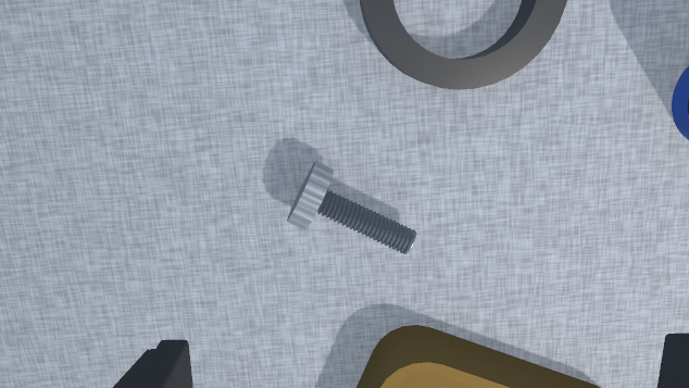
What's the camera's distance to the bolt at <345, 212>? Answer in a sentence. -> It's roughly 305 millimetres from the lens.
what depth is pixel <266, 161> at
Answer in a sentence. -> I'd estimate 321 millimetres.
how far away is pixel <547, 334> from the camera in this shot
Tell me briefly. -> Maybe 356 millimetres.
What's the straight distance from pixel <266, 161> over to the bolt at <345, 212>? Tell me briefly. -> Just about 58 millimetres.
